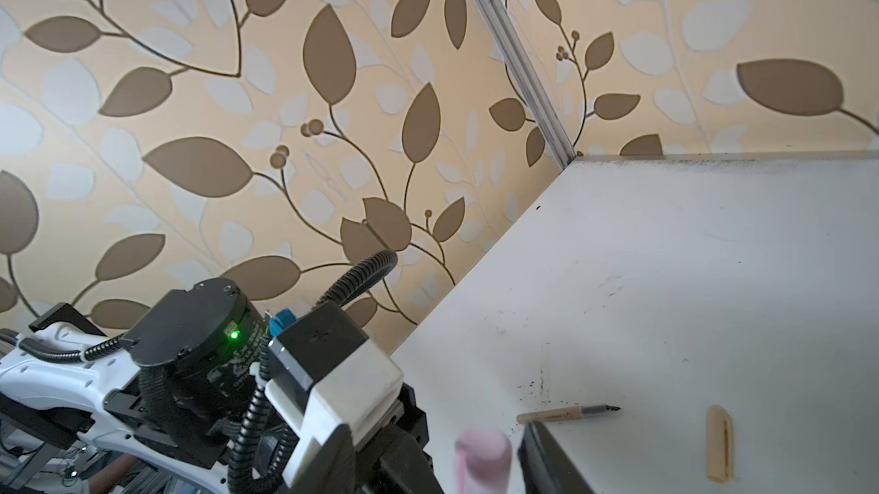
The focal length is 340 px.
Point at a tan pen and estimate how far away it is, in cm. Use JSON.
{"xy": [570, 413], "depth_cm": 39.3}
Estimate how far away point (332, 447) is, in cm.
8.4
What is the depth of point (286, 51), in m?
0.61
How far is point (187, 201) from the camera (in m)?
0.59
